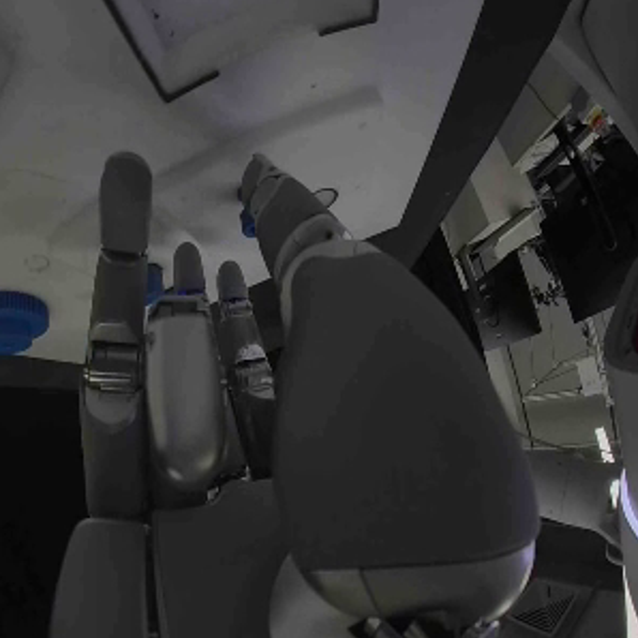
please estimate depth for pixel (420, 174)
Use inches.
around 8.3 in

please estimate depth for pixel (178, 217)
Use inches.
around 5.3 in

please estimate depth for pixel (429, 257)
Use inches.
around 54.8 in

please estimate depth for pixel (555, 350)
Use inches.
around 119.6 in

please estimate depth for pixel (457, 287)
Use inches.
around 55.2 in

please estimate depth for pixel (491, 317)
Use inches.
around 58.1 in

